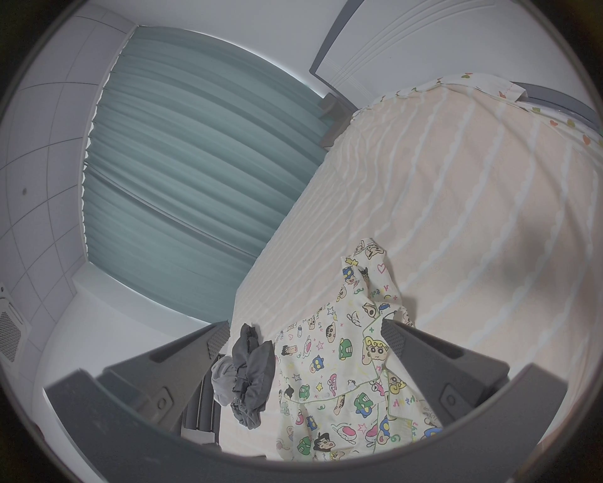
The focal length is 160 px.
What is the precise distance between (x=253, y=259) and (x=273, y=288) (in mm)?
1044

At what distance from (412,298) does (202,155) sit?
1.69 meters

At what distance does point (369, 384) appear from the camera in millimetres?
234

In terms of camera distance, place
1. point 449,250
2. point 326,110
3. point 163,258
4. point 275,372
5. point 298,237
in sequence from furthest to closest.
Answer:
point 163,258, point 326,110, point 298,237, point 275,372, point 449,250

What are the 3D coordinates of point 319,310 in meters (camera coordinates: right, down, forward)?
(0.055, 0.207, 0.465)

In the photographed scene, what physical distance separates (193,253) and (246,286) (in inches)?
33.78

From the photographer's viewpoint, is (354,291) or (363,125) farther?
(363,125)

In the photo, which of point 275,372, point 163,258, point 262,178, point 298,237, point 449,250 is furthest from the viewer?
point 163,258

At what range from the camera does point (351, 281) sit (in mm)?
393

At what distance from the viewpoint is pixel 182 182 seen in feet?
4.24

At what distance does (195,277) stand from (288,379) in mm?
1970

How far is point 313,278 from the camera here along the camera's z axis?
581 millimetres

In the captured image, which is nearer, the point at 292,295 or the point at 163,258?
the point at 292,295

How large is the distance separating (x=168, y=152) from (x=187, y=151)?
0.20m

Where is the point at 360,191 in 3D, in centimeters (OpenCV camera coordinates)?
(21.0, -17.5, 54.1)

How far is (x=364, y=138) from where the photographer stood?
1.633ft

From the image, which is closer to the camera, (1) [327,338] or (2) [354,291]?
(2) [354,291]

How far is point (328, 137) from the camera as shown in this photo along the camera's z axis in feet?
3.81

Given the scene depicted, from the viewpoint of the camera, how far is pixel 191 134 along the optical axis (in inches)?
43.25

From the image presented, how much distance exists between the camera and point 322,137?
1310 millimetres

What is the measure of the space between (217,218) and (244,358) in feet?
4.38

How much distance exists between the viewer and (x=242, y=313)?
1.13 metres

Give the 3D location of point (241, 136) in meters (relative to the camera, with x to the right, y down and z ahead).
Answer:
(-0.515, -0.900, 1.203)
